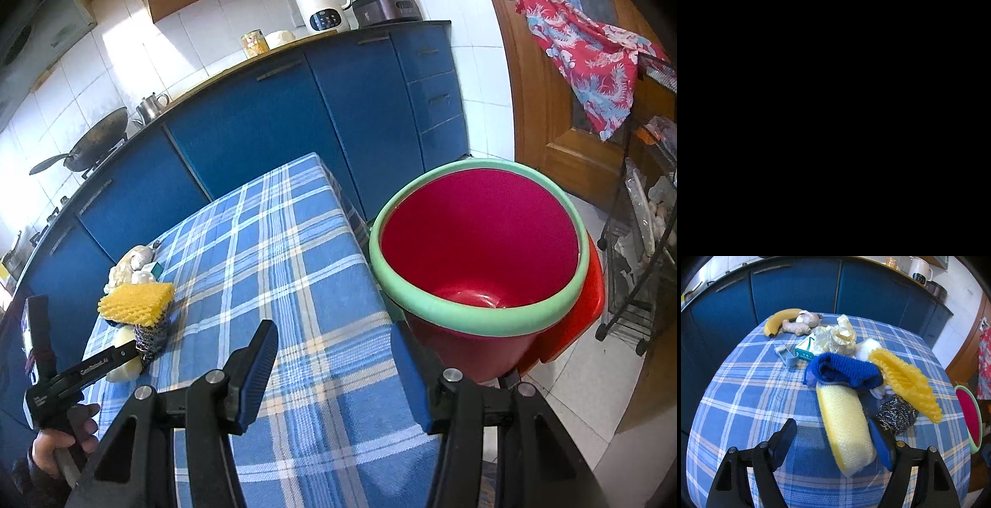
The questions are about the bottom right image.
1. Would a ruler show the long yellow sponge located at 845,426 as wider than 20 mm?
Yes.
